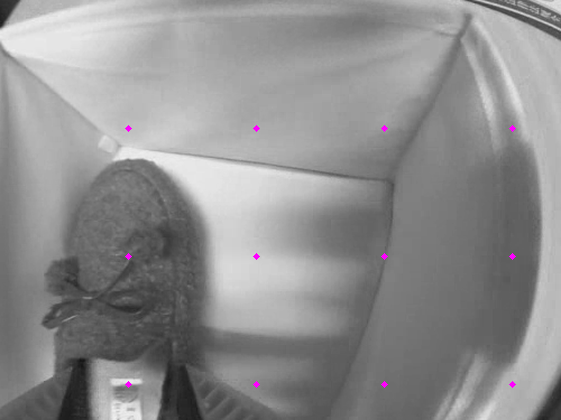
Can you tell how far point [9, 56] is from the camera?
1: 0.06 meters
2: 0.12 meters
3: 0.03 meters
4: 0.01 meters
2
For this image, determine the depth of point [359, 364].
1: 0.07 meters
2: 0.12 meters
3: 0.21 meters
3
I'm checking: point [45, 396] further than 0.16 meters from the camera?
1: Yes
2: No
2
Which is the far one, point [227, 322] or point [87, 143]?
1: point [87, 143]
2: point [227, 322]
2
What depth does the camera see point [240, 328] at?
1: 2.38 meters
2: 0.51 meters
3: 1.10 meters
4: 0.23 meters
4
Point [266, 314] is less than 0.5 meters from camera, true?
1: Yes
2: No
1
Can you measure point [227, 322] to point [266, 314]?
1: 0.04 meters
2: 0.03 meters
2
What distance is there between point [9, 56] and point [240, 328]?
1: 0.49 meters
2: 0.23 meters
2
